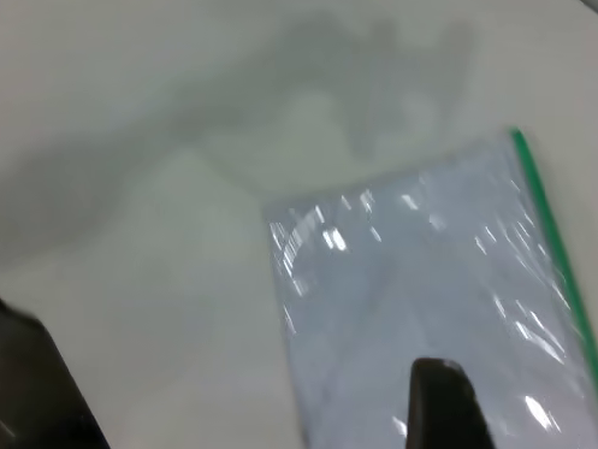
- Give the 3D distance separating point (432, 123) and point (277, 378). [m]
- About 0.263 m
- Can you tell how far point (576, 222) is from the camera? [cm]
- About 60.2 cm
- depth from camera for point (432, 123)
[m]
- About 0.659 m
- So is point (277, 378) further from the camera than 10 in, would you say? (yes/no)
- Yes
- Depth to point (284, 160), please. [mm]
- About 675 mm
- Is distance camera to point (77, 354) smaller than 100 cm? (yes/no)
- Yes
